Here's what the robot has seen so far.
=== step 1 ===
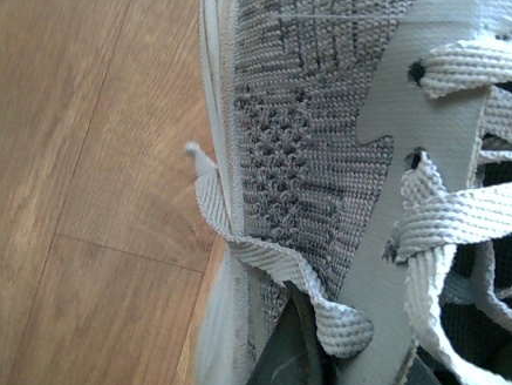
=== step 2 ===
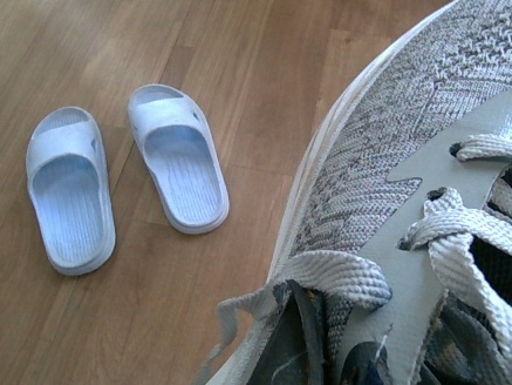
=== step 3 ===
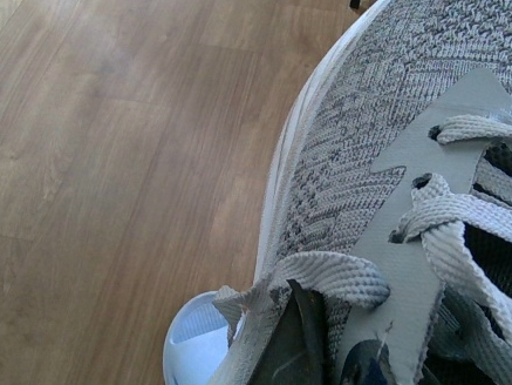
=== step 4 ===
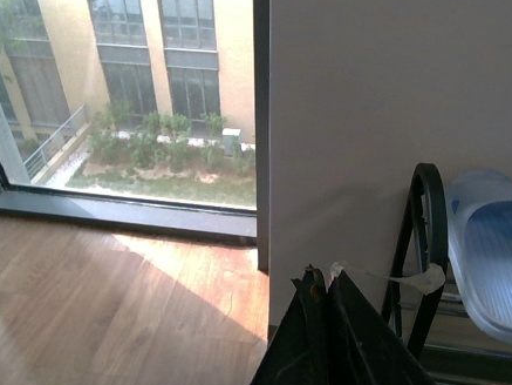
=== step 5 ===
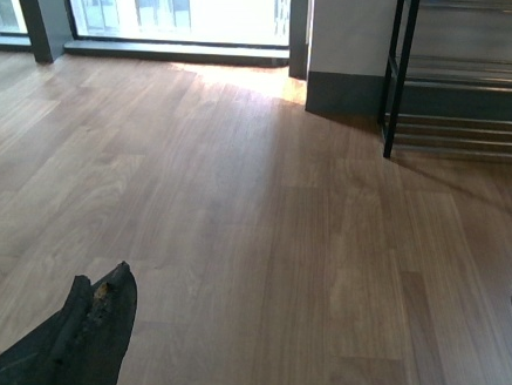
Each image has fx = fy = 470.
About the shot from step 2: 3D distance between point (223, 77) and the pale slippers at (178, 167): 7.4 inches
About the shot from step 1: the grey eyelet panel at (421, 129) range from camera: 2.9 inches
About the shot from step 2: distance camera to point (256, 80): 28.9 inches
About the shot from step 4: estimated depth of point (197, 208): 47.9 inches
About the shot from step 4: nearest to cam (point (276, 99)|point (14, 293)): point (276, 99)
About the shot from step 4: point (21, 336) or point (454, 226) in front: point (454, 226)
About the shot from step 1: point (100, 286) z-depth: 13.0 inches
